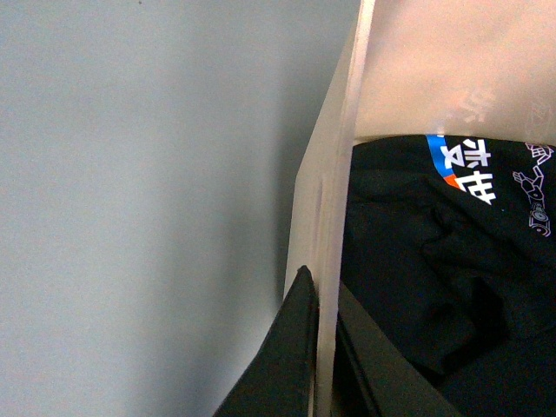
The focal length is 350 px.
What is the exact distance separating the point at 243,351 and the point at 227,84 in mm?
265

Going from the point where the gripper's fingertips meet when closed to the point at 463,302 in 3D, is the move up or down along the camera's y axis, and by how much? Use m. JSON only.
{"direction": "down", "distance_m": 0.048}

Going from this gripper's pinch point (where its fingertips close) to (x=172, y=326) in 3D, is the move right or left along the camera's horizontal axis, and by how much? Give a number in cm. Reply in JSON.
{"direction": "left", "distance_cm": 10.6}

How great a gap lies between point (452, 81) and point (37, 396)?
415mm

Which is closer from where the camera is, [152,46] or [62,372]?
[62,372]

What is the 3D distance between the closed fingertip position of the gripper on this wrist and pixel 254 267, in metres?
0.233

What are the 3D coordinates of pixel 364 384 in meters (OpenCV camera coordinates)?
(0.015, 0.030, 0.061)

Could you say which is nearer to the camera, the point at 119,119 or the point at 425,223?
the point at 425,223

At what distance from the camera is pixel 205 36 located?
14.54 inches

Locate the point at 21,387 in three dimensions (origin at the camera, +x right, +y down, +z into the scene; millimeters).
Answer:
(-226, 153, 303)

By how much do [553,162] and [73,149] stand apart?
1.420 feet

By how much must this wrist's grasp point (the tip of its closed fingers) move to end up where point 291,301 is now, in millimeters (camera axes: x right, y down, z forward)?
(-6, -2, -24)

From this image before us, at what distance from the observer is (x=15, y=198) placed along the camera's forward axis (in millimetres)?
334

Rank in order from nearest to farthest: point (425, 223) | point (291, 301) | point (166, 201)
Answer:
point (291, 301) < point (425, 223) < point (166, 201)

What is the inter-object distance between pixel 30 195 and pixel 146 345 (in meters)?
0.184

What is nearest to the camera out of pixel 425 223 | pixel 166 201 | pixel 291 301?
pixel 291 301

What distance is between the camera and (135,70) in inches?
14.18

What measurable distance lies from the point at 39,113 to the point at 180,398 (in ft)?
1.021

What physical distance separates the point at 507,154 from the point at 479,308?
5.10 inches

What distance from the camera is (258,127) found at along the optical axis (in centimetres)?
35.4

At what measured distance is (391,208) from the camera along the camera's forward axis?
0.285 m

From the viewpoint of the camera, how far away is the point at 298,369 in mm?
62

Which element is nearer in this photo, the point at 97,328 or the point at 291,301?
the point at 291,301

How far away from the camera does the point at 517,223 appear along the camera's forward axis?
27.6 cm

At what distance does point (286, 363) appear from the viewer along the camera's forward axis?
0.207 feet

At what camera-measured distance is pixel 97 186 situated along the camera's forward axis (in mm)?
339

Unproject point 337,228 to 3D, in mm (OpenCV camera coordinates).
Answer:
(13, 3, 77)
